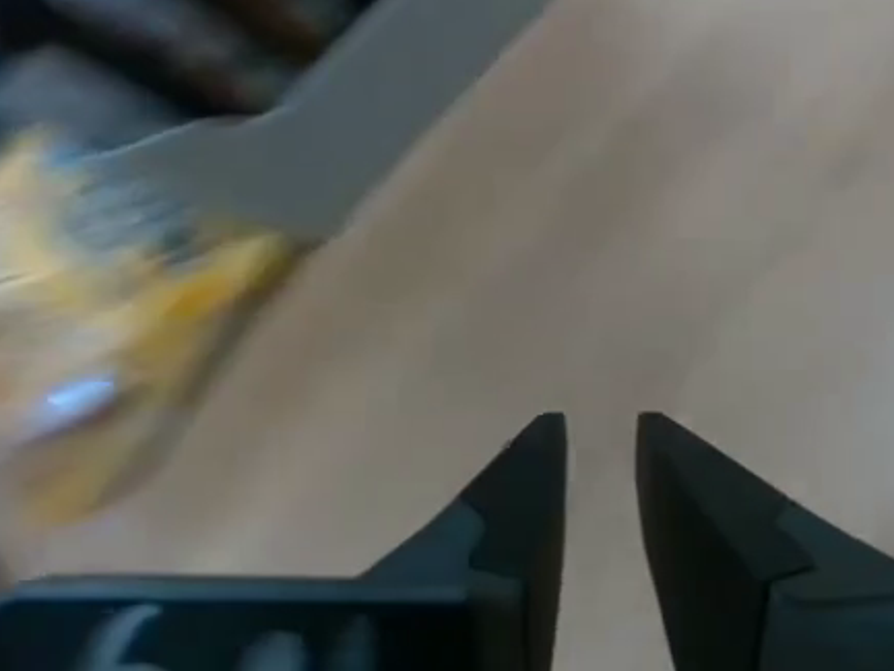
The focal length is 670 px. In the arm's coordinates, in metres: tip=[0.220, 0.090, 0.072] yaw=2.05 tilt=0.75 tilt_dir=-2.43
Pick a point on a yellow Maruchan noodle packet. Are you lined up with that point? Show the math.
Yellow Maruchan noodle packet: at (81, 283)
Going straight down, the gripper lands at: (651, 508)
Offset right in the image: about -0.172 m
Offset up in the image: about 0.069 m
Image right, in the arm's axes = (cos(yaw), sin(yaw)) = (cos(2.05), sin(2.05)) = (-0.461, 0.887)
Image up, in the arm's axes = (-sin(yaw), cos(yaw)) = (-0.887, -0.461)
Move = offset right * image right + offset up * image up = -0.172 * (-0.461, 0.887) + 0.069 * (-0.887, -0.461) = (0.018, -0.184) m
Target = tip + move = (0.220, 0.090) + (0.018, -0.184) = (0.238, -0.094) m
Distance to move = sqrt(0.018^2 + (-0.184)^2) = 0.185 m
Lined up (within 0.02 m)? 0.185 >= 0.02, so no
